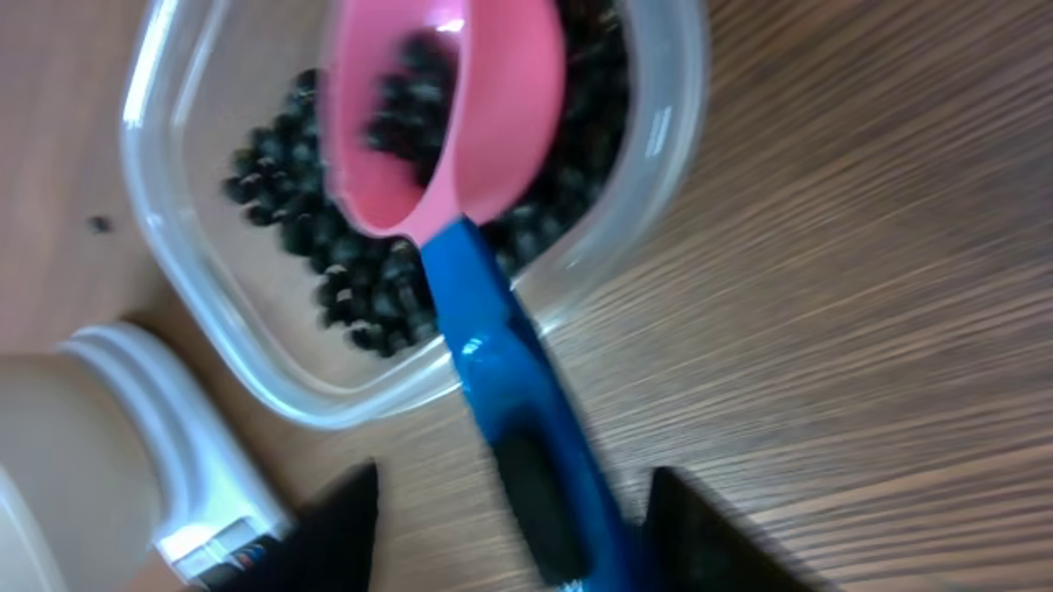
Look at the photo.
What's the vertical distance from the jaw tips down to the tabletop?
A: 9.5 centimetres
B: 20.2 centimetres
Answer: A
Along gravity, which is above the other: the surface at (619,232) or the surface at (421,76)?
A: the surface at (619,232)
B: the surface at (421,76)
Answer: A
